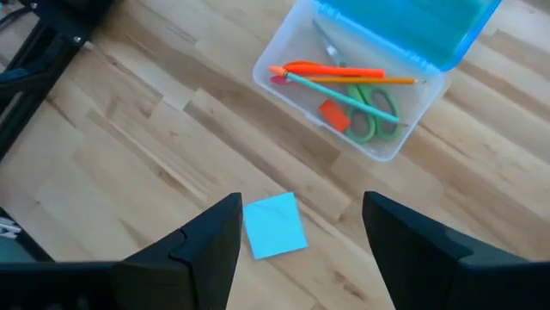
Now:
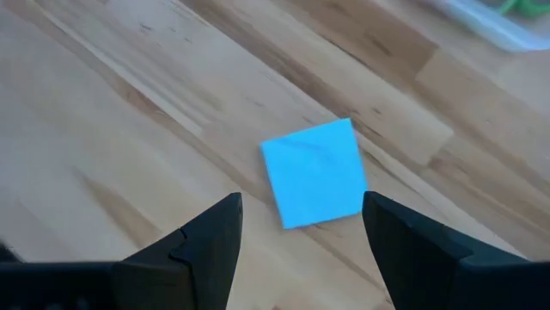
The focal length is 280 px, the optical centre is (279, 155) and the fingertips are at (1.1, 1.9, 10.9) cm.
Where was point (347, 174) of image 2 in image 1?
[292, 225]
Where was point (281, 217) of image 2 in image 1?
[253, 252]
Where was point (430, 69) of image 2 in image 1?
[337, 164]
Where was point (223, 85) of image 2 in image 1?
[219, 170]
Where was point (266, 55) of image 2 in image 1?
[244, 152]
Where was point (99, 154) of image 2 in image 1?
[138, 211]
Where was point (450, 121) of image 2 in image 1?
[349, 194]
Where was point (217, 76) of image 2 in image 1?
[215, 164]
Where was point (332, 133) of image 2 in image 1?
[283, 200]
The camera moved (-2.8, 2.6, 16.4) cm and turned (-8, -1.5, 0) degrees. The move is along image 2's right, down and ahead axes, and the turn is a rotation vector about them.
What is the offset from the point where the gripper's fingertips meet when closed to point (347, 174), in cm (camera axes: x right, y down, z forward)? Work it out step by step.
Match in image 1: (292, 225)
Lens distortion: small
With the camera's turn undone = (292, 225) rotated by (8, 1.5, 0) degrees = (299, 185)
Parallax in x = 299 - 347 = -48 px
Pixels from centre = 299 - 279 = 20 px
Depth = (focal length · move right - pixels from centre · move ahead) / parallax = (280 · (-2.8) - 20 · 16.4) / (-48) = (-784 - 328) / (-48) = -1112 / (-48) = 23.2 cm
Right of the camera = (x - centre x) · depth / focal length = (347 - 279) · 23.2 / 280 = 5.6 cm
Down from the camera = (y - centre y) · depth / focal length = (174 - 155) · 23.2 / 280 = 1.6 cm
Offset = (right, down, depth) - fingertips = (5.6, 1.6, 23.2) - (1.1, 1.9, 10.9) = (4.5, -0.3, 12.3) cm
Between the fingers? no
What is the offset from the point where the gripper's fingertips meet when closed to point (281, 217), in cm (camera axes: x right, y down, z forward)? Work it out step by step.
Match in image 1: (253, 252)
Lens distortion: small
With the camera's turn undone = (253, 252) rotated by (8, 1.5, 0) degrees = (261, 210)
Parallax in x = 261 - 281 = -20 px
Pixels from centre = 261 - 279 = -18 px
Depth = (focal length · move right - pixels from centre · move ahead) / parallax = (280 · (-2.8) - (-18) · 16.4) / (-20) = (-784 - (-295.2)) / (-20) = -488.8 / (-20) = 24.4 cm
Right of the camera = (x - centre x) · depth / focal length = (281 - 279) · 24.4 / 280 = 0.2 cm
Down from the camera = (y - centre y) · depth / focal length = (217 - 155) · 24.4 / 280 = 5.4 cm
Offset = (right, down, depth) - fingertips = (0.2, 5.4, 24.4) - (1.1, 1.9, 10.9) = (-0.9, 3.5, 13.5) cm
Between the fingers? no
